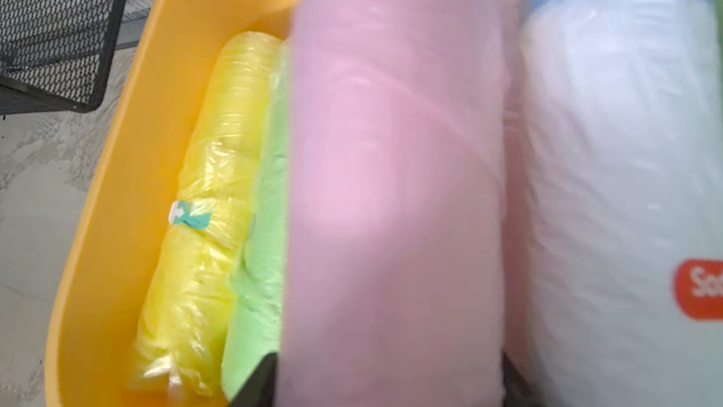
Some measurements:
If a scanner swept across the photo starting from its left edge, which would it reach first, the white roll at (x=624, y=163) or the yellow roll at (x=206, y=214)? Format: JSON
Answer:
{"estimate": "the yellow roll"}
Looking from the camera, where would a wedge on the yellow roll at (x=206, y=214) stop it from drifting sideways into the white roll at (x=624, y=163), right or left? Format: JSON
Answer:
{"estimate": "right"}
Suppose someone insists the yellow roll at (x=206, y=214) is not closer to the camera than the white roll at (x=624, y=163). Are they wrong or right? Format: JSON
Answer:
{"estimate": "right"}
